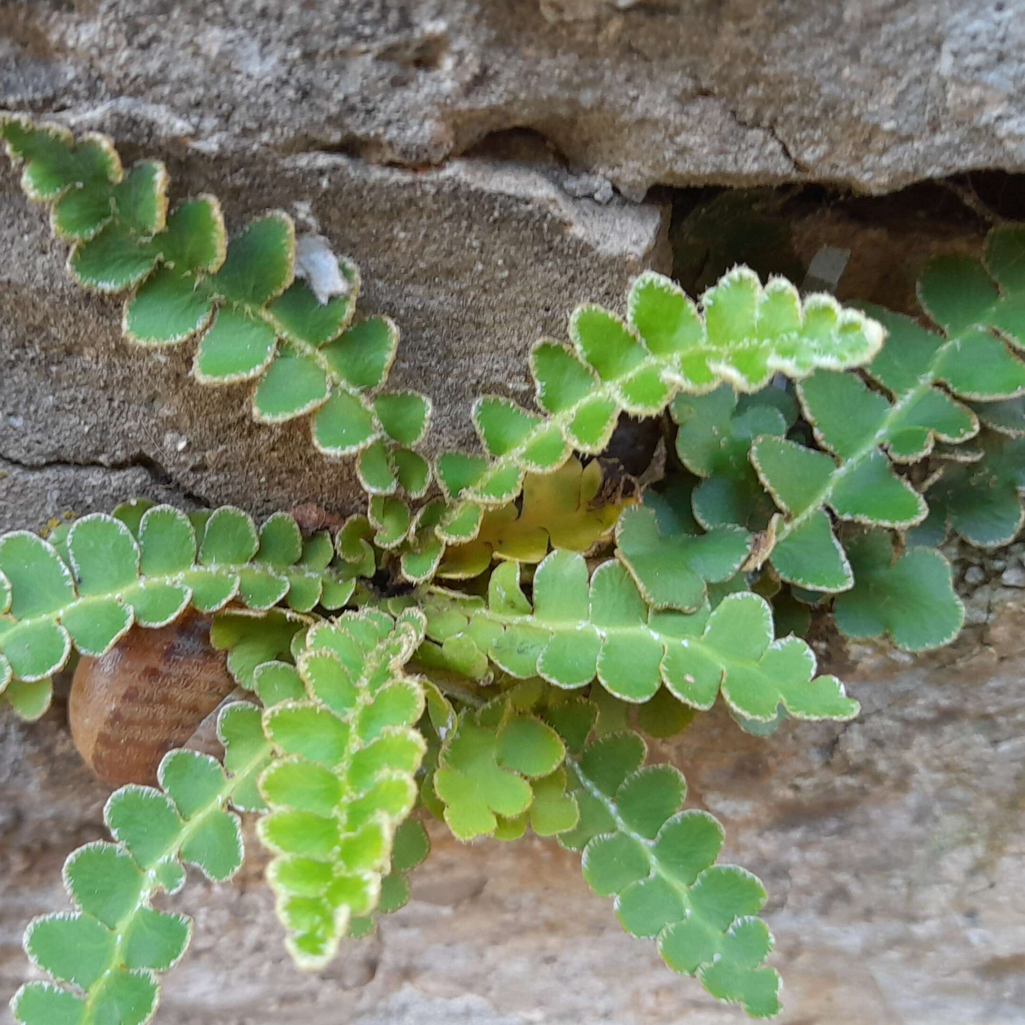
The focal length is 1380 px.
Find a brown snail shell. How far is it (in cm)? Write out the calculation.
Location: (147, 701)
Edge pixels: (83, 760), (211, 628)
Span in pixels = √((211 − 83)² + (760 − 628)²) = 184 px
Physical span ≈ 1.9 cm
Distance = focal length × physical span / span in pixels = 1380 × 1.9 / 184 = 14.2 cm
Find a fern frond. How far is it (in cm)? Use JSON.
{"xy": [81, 602], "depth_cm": 13.7}
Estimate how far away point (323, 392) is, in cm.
13.3
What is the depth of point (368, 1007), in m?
0.20
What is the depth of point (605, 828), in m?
0.14
